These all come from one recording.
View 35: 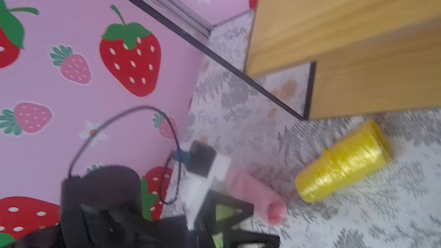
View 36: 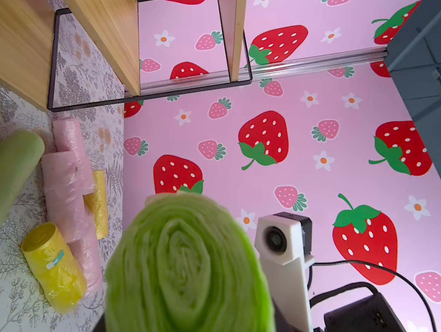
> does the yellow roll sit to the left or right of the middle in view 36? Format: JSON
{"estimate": "left"}
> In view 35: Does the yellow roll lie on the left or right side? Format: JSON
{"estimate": "right"}
